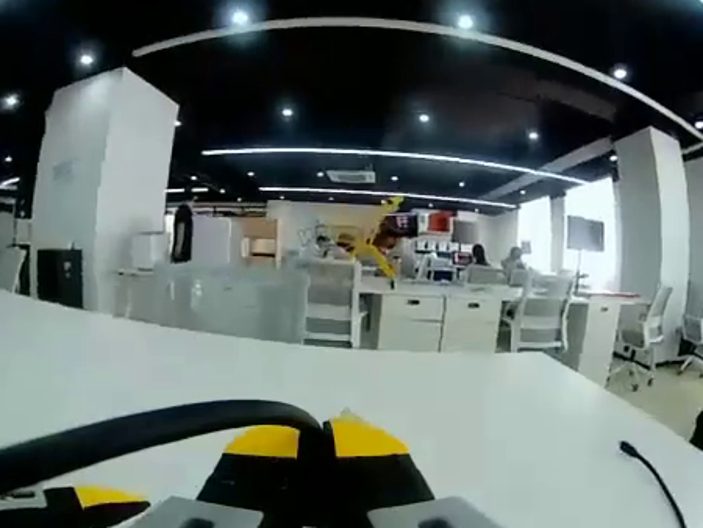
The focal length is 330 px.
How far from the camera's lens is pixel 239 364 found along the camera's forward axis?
57.1 centimetres

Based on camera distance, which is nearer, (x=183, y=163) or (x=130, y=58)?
(x=130, y=58)

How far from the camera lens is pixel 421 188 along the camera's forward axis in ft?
17.53

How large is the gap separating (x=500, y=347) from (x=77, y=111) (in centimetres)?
413.3

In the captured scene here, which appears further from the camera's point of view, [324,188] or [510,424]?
[324,188]

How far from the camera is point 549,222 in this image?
5514 millimetres

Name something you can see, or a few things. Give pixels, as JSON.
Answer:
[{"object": "black cable", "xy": [107, 444]}]

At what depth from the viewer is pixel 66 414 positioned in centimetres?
25.9

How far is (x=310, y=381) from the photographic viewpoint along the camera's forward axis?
1.748 ft

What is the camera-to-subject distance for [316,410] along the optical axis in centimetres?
42.9

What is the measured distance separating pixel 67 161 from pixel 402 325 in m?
3.08

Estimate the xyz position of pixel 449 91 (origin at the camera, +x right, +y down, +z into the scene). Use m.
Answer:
(1.155, -1.933, 3.269)

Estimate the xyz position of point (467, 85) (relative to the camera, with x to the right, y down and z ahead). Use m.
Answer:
(1.324, -1.927, 3.075)

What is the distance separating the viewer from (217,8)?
1.89 metres

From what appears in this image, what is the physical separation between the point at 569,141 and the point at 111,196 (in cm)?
571.3

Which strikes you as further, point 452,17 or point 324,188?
point 324,188

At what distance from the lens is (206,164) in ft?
15.38

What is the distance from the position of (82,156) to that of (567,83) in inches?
186.19
